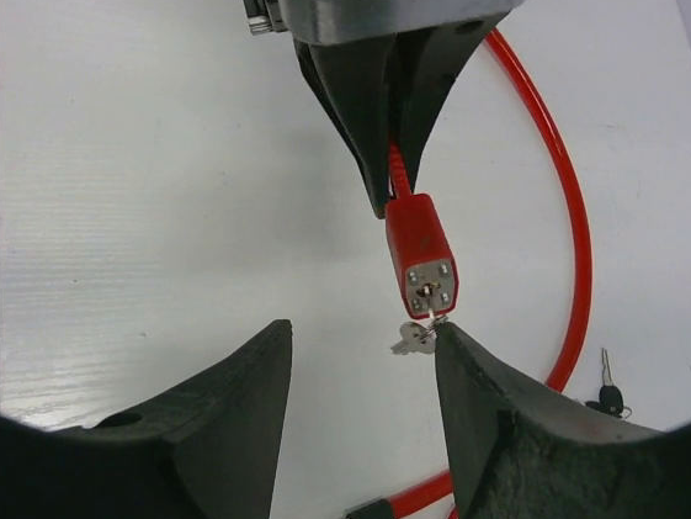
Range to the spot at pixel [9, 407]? 23.7 centimetres
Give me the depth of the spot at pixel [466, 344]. 11.8 centimetres
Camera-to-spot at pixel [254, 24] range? 19.1 centimetres
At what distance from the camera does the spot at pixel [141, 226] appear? 28.3 centimetres
